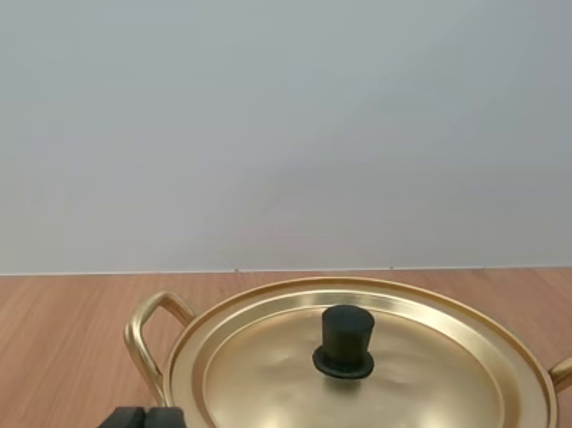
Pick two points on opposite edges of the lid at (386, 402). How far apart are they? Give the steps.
Real size ≈ 15.9 cm
Endpoints: (165, 379), (556, 421)
Size in the image = √((556 − 165)² + (421 − 379)²) = 393 px
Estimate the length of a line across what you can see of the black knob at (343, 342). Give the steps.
Real size ≈ 3.1 cm
Endpoints: (343, 305), (343, 377)
Size in the image = 377 − 305 = 72 px
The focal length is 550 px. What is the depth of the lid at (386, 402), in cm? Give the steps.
Distance from the camera = focal length × real size ÷ size in the image = 550 × 15.9 ÷ 393 = 22.3 cm
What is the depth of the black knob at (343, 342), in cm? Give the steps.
Distance from the camera = focal length × real size ÷ size in the image = 550 × 3.1 ÷ 72 = 23.7 cm
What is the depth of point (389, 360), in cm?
24.7
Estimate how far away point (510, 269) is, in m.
0.476
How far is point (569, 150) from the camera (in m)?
0.425
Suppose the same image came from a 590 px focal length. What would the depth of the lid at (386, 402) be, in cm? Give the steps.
Distance from the camera = focal length × real size ÷ size in the image = 590 × 15.9 ÷ 393 = 23.9 cm
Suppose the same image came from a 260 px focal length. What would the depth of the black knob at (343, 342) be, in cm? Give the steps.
Distance from the camera = focal length × real size ÷ size in the image = 260 × 3.1 ÷ 72 = 11.2 cm
